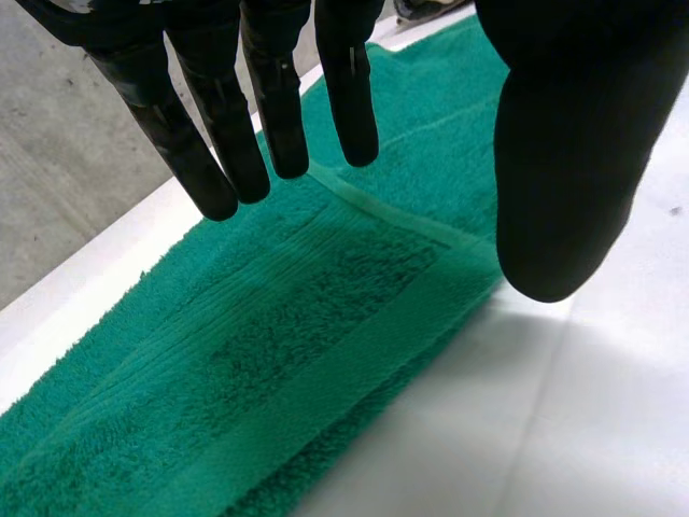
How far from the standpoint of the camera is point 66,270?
0.457 meters

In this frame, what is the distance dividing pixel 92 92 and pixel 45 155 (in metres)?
0.092

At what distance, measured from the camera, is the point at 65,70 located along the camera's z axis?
1.544 ft

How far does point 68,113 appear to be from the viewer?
1.576 ft

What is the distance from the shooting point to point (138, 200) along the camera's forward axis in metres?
0.552

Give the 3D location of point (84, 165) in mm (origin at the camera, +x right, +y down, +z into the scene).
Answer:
(-312, -116, 501)

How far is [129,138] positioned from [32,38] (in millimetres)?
132

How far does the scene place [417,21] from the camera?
56.6 cm

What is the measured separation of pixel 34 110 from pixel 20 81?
2.9cm

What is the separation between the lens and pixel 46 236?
1.583 feet

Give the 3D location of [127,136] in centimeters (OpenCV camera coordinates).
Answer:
(-27.5, -15.9, 53.1)

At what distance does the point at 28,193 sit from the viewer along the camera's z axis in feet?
1.519

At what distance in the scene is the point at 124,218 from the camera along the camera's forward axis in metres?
0.523

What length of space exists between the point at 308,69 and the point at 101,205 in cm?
42.1

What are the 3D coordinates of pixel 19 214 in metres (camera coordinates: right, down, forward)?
(-0.358, -0.052, 0.460)

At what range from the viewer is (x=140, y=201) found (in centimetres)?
55.2
